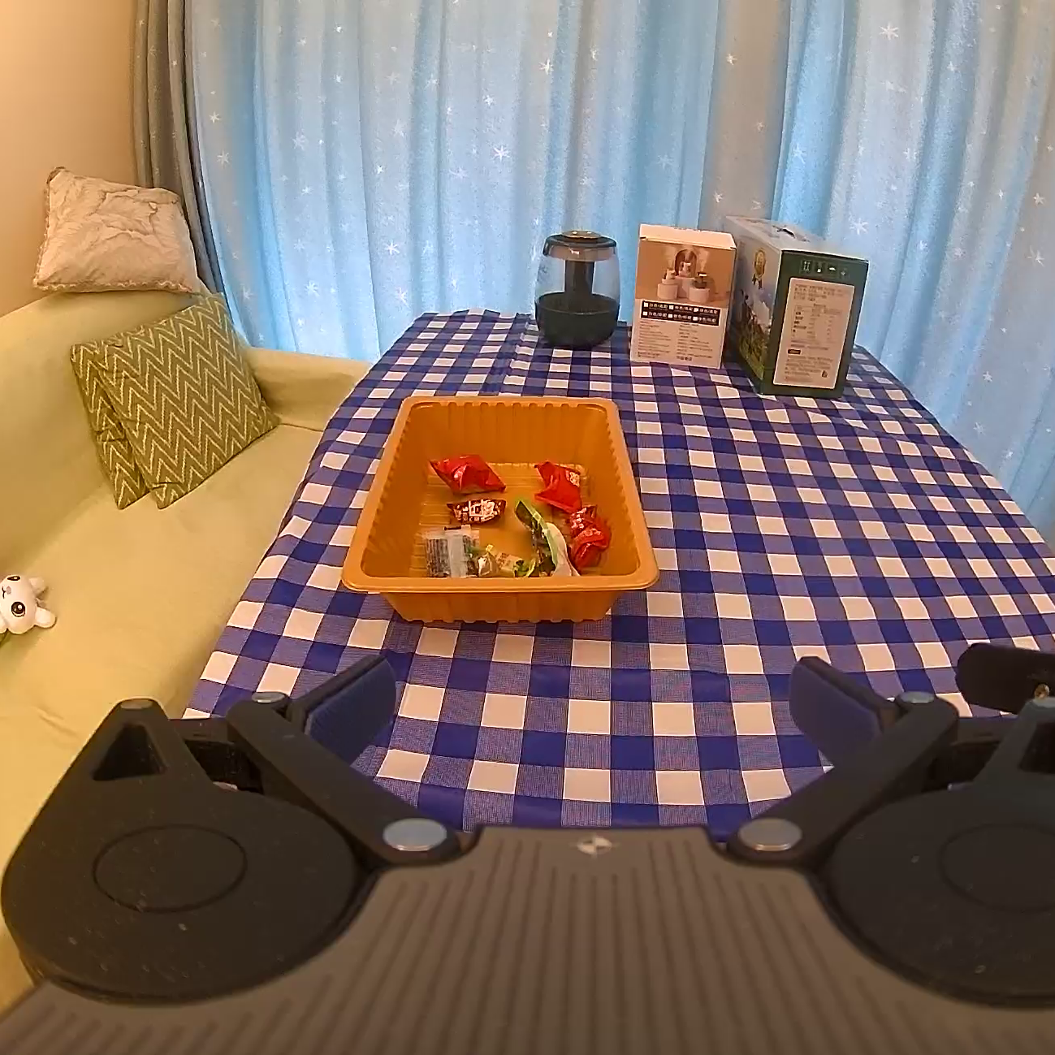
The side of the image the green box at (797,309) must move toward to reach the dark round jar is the left.
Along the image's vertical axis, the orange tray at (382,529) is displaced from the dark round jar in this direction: down.
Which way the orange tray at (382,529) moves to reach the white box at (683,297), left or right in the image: right.
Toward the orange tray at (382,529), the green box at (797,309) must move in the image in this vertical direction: down.
